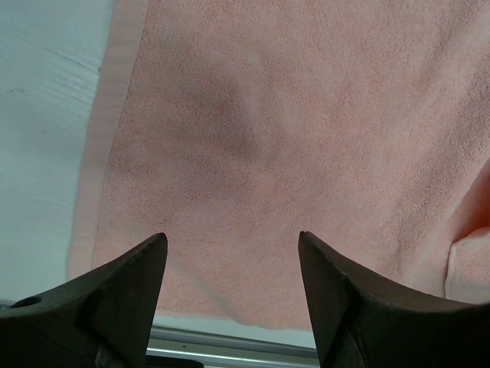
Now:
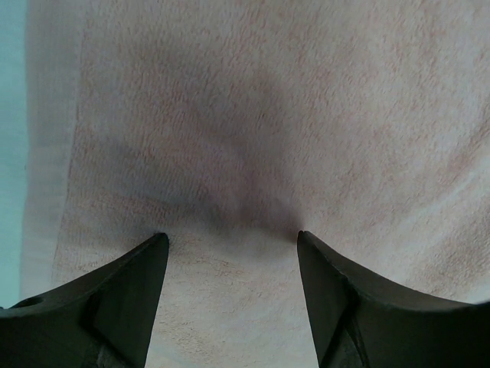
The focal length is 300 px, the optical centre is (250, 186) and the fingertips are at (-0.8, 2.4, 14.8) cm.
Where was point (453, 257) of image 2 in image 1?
[435, 168]
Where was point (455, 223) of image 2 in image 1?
[433, 137]
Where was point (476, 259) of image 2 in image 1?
[453, 165]
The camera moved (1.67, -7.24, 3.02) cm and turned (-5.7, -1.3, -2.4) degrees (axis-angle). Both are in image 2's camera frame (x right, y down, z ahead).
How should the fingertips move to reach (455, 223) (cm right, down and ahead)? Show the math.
Same point in image 1: (433, 137)
Lens distortion: small
Without the rotation = (433, 137) rotated by (5.7, 1.3, 2.4) degrees = (449, 113)
Parallax in y = 113 - 223 = -110 px
Pixels from centre = 113 - 186 = -73 px
Depth = (focal length * move down - pixels from centre * move ahead) / parallax = (300 * (-7.24) - (-73) * 3.02) / (-110) = (-2172 - (-220.46)) / (-110) = -1951.54 / (-110) = 17.7 cm
Right of the camera ≈ 12.3 cm
Down from the camera ≈ 2.2 cm
From the fingertips = (right, down, depth) - fingertips = (12.3, 2.2, 17.7) - (-0.8, 2.4, 14.8) = (13.1, -0.2, 2.9) cm
Between the fingers? no
